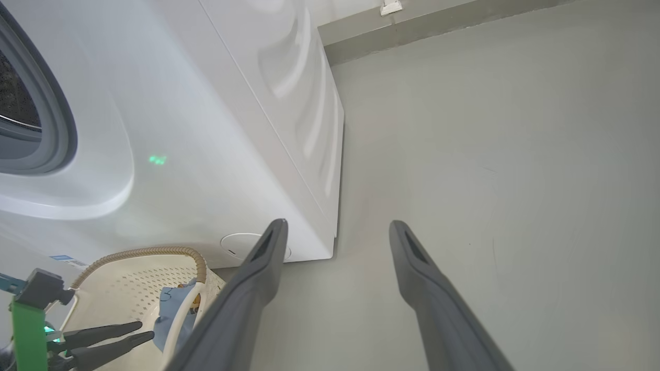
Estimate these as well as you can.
- Estimate the camera's range to the white washing machine at <205, 128>.
(a) 20.8 cm
(b) 5.3 cm
(c) 2.7 cm
(d) 10.5 cm
- (a)
- Are the camera and the point at <475, 94> separated by more than 28 cm?
(a) No
(b) Yes
- (b)
- Give the depth of the point at <583, 135> relative to the camera.
(a) 16.8 cm
(b) 25.8 cm
(c) 39.7 cm
- (c)
- is the point at <491, 19> more distant from the lens than the point at <130, 49>
(a) Yes
(b) No
- (a)
